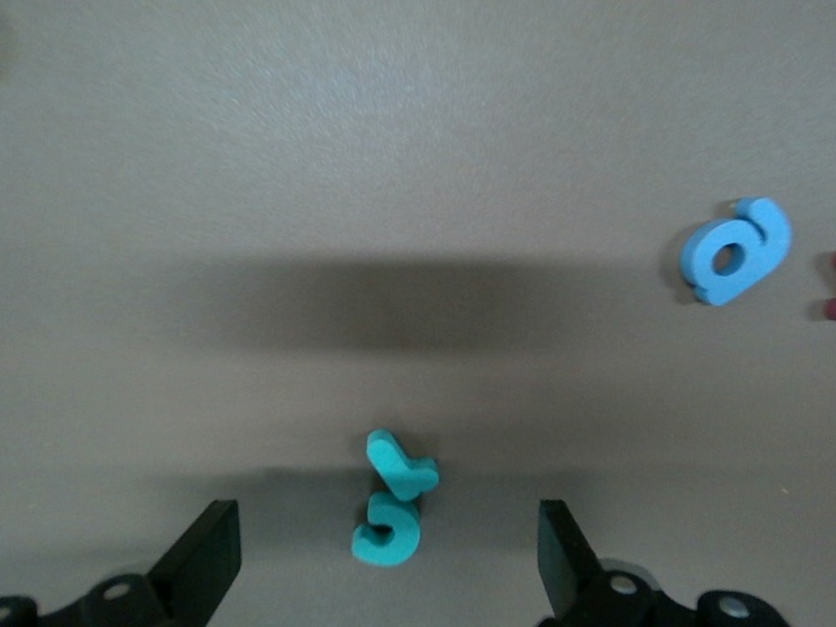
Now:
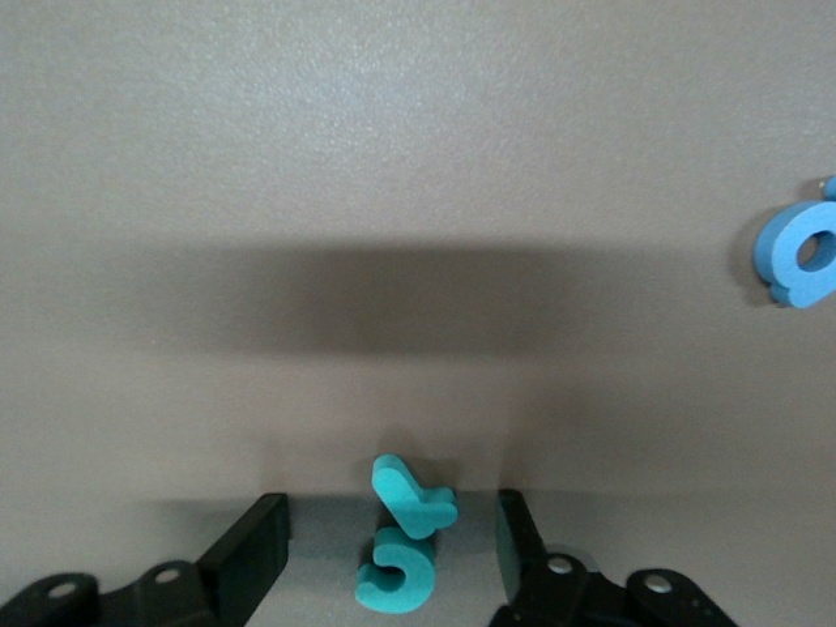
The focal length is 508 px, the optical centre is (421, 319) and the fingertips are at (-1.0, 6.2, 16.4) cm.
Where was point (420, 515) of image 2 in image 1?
[407, 481]
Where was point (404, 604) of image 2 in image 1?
[393, 557]
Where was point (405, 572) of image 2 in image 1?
[394, 529]
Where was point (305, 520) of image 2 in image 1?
[306, 487]
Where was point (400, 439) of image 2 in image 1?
[389, 416]
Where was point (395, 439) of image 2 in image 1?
[385, 416]
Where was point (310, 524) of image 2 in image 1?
[311, 490]
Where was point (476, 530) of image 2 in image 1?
[455, 493]
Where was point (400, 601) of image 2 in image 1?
[390, 555]
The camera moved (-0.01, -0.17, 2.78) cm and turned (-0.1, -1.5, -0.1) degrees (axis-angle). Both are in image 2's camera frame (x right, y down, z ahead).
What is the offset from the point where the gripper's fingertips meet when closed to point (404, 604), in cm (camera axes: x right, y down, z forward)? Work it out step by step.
Match in image 1: (393, 557)
Lens distortion: small
Without the rotation = (393, 557) rotated by (0.1, 1.5, 0.1) degrees = (406, 556)
Parallax in y = 556 - 604 = -48 px
Pixels from centre = 556 - 319 = 237 px
Depth = (focal length * move down - pixels from centre * move ahead) / parallax = (508 * (-0.17) - 237 * 2.78) / (-48) = (-86.36 - 658.86) / (-48) = -745.22 / (-48) = 15.5 cm
Right of the camera = (x - centre x) * depth / focal length = (404 - 421) * 15.5 / 508 = -0.5 cm
Down from the camera = (y - centre y) * depth / focal length = (604 - 319) * 15.5 / 508 = 8.7 cm
Offset = (right, down, depth) - fingertips = (-0.5, 8.7, 15.5) - (-1.0, 6.2, 16.4) = (0.5, 2.5, -0.9) cm
Is that point where the fingertips would close? no
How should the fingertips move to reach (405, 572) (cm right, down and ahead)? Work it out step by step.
Match in image 1: (394, 529)
Lens distortion: small
Without the rotation = (394, 529) rotated by (0.1, 1.5, 0.1) degrees = (407, 528)
Parallax in y = 528 - 572 = -44 px
Pixels from centre = 528 - 319 = 209 px
Depth = (focal length * move down - pixels from centre * move ahead) / parallax = (508 * (-0.17) - 209 * 2.78) / (-44) = (-86.36 - 581.02) / (-44) = -667.38 / (-44) = 15.2 cm
Right of the camera = (x - centre x) * depth / focal length = (405 - 421) * 15.2 / 508 = -0.5 cm
Down from the camera = (y - centre y) * depth / focal length = (572 - 319) * 15.2 / 508 = 7.6 cm
Offset = (right, down, depth) - fingertips = (-0.5, 7.6, 15.2) - (-1.0, 6.2, 16.4) = (0.5, 1.4, -1.2) cm
Is that point where the fingertips would close? maybe
